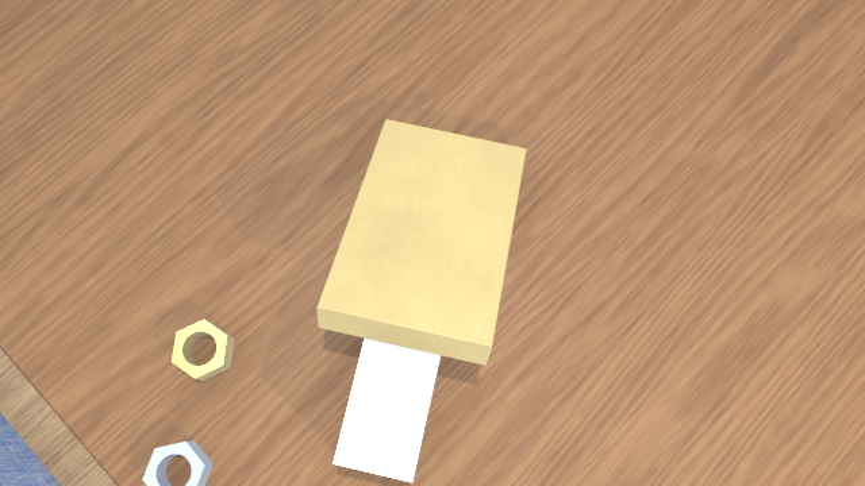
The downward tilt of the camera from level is 75 degrees.
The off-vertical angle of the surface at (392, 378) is 90 degrees.
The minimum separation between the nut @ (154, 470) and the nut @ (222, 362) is 3.7 centimeters.
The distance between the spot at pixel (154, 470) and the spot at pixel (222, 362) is 7.2 centimeters.
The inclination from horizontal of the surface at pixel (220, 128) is 0 degrees.
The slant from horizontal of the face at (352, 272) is 23 degrees.
